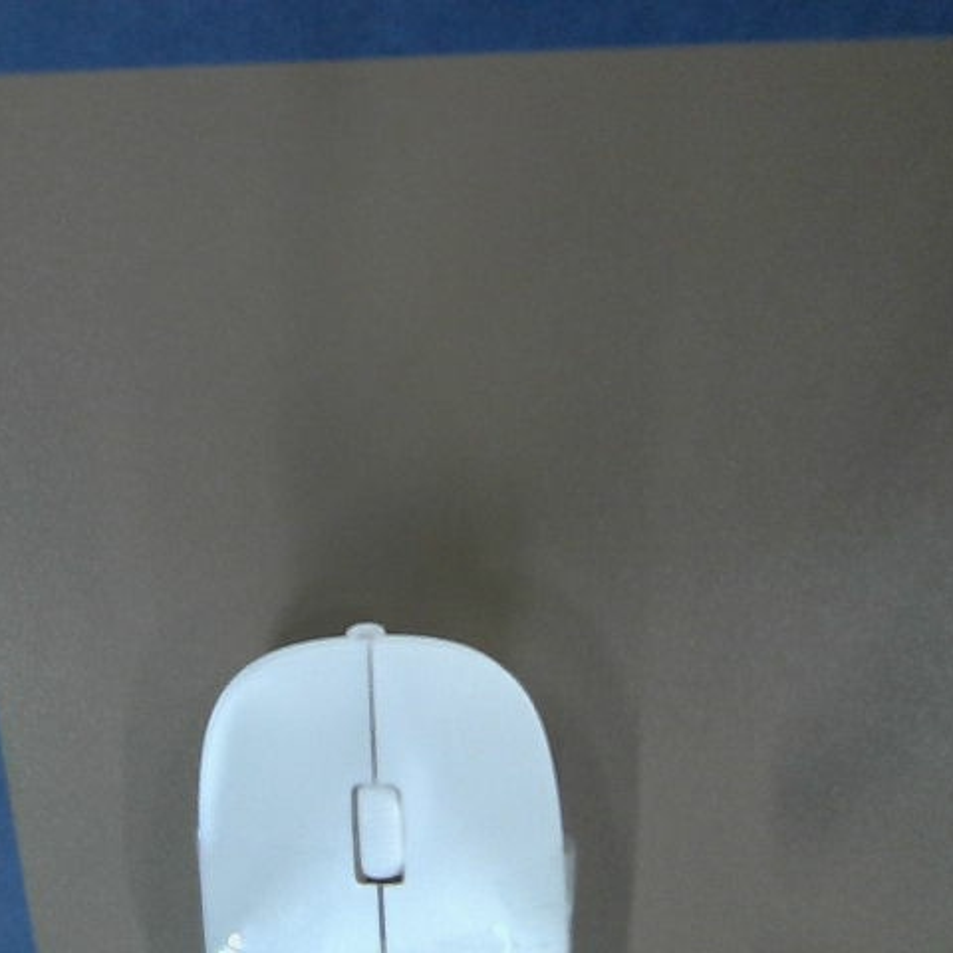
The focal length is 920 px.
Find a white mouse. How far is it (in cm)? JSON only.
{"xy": [384, 815], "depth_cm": 13.7}
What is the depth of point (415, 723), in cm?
13.7
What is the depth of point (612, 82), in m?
0.129
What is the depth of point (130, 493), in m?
0.149
